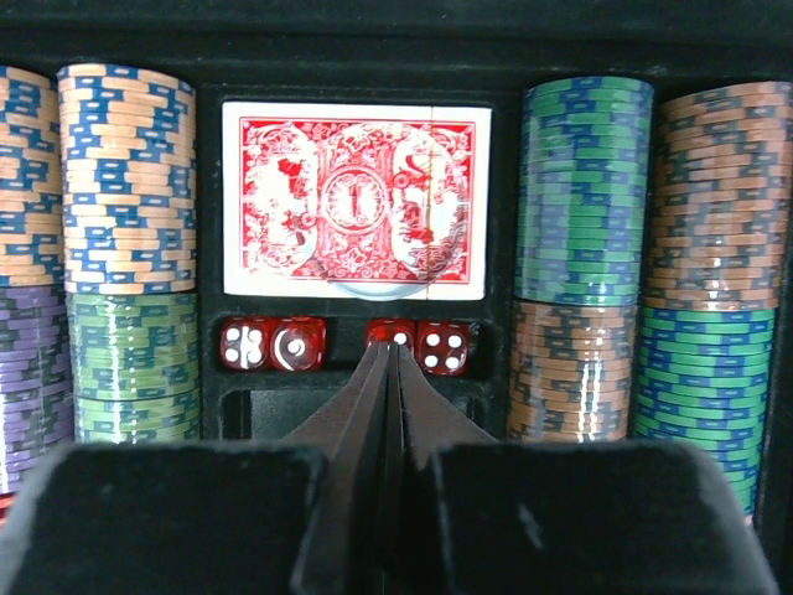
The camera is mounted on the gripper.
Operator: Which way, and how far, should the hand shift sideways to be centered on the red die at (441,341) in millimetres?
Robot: right 19 millimeters
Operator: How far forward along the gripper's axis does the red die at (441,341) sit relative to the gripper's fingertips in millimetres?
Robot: approx. 16 millimeters
